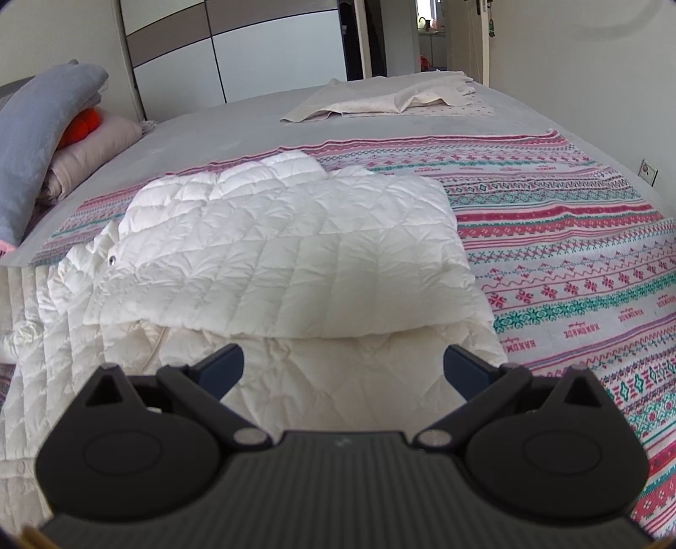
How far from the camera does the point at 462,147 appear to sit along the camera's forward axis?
1.605ft

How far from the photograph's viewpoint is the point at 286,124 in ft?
2.352

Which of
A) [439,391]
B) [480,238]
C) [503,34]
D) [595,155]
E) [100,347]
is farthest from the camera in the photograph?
[503,34]

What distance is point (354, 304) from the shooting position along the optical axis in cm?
21.6

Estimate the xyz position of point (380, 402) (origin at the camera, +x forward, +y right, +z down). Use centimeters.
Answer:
(17.2, 2.2, 7.6)

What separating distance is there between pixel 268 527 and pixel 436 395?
15.5cm

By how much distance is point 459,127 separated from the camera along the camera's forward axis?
0.582 m

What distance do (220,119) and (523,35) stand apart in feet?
5.333

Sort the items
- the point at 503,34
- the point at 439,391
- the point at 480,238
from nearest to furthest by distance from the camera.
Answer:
the point at 439,391
the point at 480,238
the point at 503,34

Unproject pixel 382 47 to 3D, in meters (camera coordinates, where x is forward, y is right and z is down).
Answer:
(2.964, 0.458, -2.637)

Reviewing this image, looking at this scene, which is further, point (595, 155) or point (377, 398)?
point (595, 155)

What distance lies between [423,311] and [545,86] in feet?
5.556

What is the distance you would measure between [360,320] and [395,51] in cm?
386.9

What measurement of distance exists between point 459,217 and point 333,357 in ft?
0.723

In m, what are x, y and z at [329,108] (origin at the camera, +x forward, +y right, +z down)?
(0.703, -0.033, -0.406)

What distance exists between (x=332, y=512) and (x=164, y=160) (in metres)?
0.880

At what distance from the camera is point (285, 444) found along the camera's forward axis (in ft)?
0.175

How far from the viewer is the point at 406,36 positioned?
285.4cm

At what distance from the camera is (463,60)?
5.890 feet

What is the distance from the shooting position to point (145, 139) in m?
1.053

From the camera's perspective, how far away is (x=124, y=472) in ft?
0.121

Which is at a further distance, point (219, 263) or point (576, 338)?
point (219, 263)

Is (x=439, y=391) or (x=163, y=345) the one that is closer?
(x=439, y=391)
